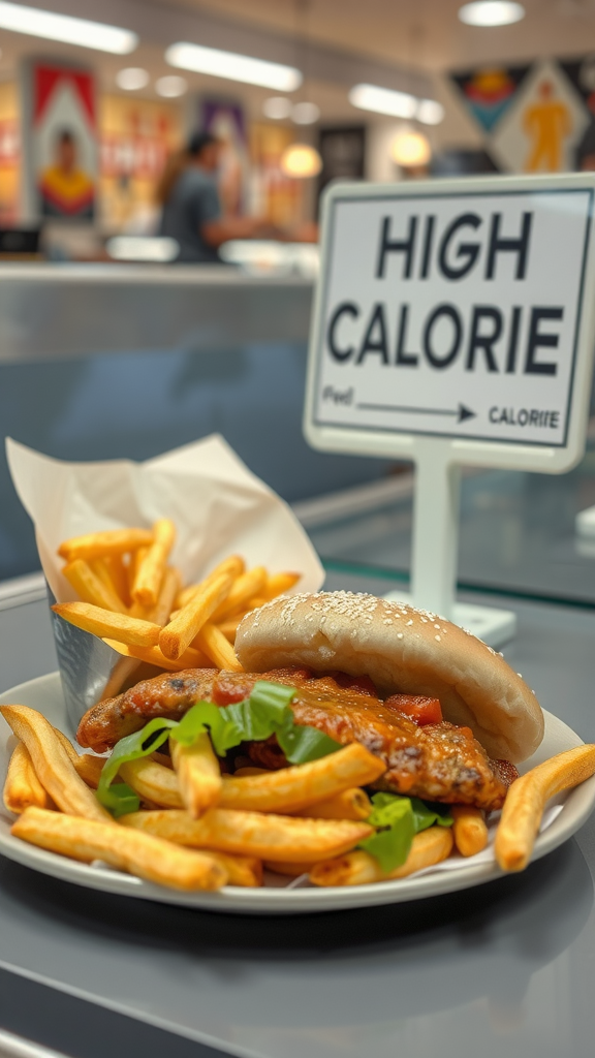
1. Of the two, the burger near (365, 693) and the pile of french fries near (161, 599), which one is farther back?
the pile of french fries
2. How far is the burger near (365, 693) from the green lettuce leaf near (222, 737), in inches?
3.2 in
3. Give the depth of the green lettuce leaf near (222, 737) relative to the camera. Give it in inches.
20.7 in
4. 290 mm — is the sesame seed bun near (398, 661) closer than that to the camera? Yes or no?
no
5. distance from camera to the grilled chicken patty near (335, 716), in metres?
0.537 m
